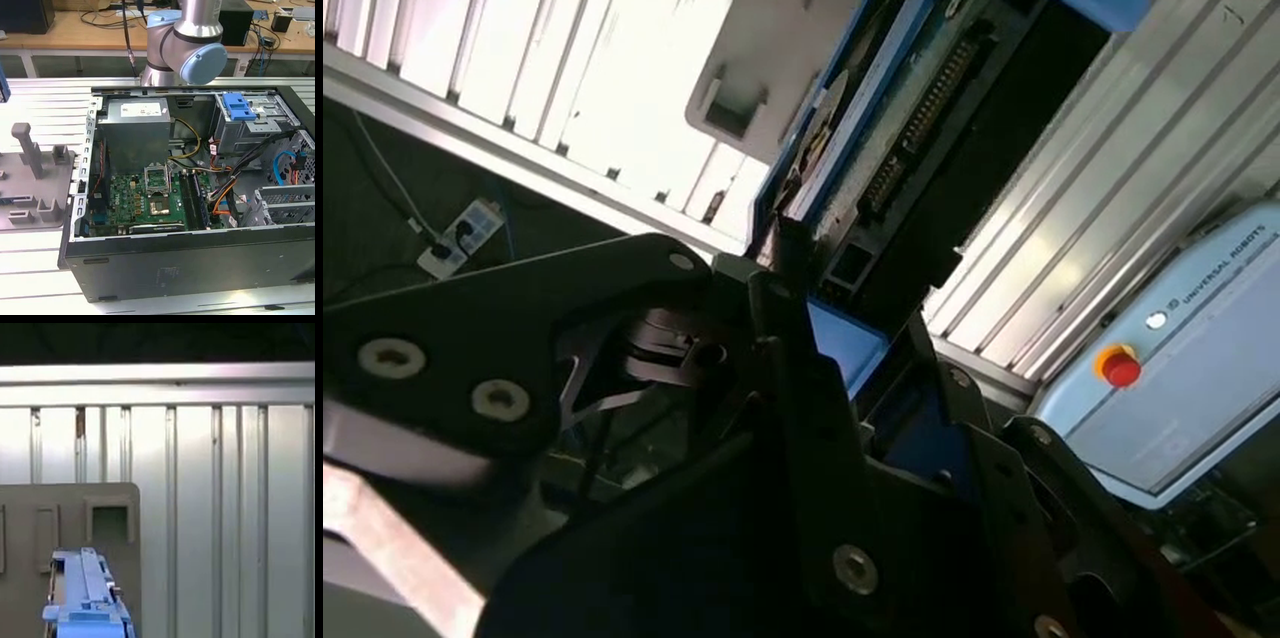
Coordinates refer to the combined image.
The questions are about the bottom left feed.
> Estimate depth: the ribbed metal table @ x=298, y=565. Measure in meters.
Somewhere near 0.492 meters.
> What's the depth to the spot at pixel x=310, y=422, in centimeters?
Roughly 49.5 centimeters.
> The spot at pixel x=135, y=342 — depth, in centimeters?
130.9 centimeters.
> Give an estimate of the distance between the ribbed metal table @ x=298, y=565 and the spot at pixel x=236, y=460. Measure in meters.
Roughly 0.107 meters.
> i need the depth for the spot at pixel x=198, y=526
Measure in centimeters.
I'd estimate 47.9 centimeters.
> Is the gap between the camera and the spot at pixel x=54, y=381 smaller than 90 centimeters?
Yep
